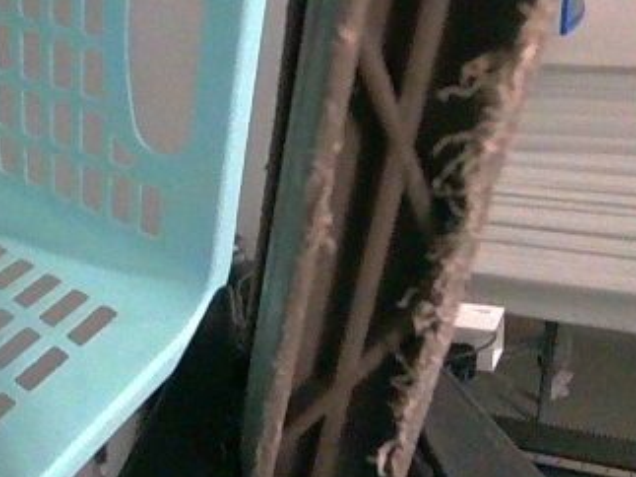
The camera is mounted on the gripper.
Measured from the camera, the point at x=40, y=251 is 33.5 centimeters away.
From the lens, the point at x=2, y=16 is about 29.4 centimeters away.
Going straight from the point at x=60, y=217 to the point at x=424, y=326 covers 29.3 centimeters.
